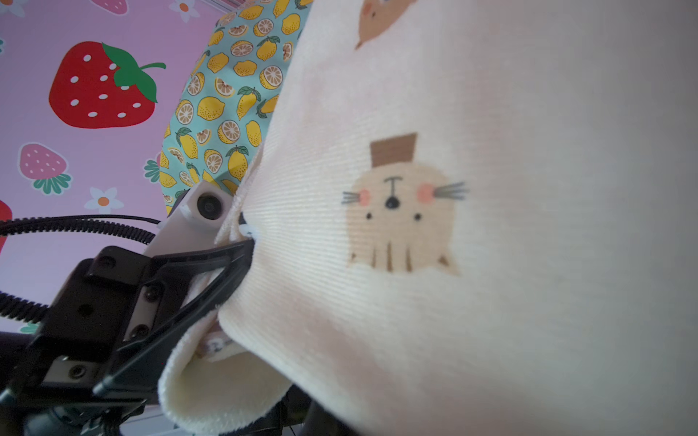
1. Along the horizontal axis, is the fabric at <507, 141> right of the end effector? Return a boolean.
true
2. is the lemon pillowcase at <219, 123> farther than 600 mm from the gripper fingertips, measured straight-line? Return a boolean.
false
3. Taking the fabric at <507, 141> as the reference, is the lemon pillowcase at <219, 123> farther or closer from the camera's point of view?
farther
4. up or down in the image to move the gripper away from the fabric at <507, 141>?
down
